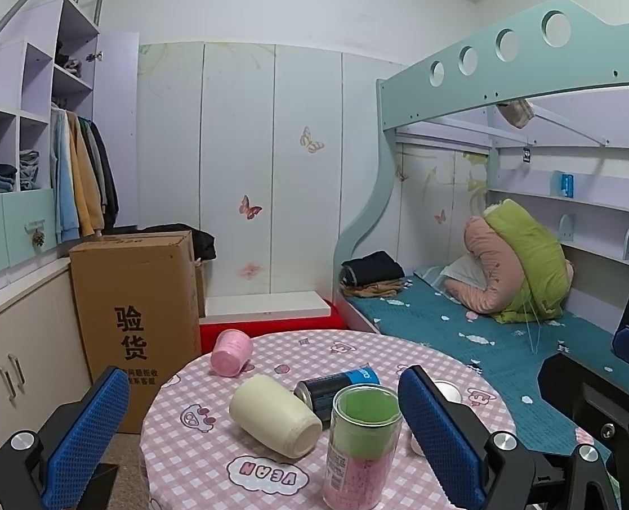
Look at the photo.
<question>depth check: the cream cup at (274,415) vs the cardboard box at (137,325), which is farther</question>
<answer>The cardboard box is the farther one.</answer>
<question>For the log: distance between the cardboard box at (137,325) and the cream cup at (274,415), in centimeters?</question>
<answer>It comes to 95.3 centimeters.</answer>
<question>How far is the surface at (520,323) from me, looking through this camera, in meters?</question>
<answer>I'd estimate 1.471 meters.</answer>
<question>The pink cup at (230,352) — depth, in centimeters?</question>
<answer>54.7 centimeters.</answer>
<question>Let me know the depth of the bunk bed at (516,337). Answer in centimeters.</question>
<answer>Maybe 133.0 centimeters.</answer>
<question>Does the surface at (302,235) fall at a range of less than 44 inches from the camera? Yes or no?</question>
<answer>No.</answer>
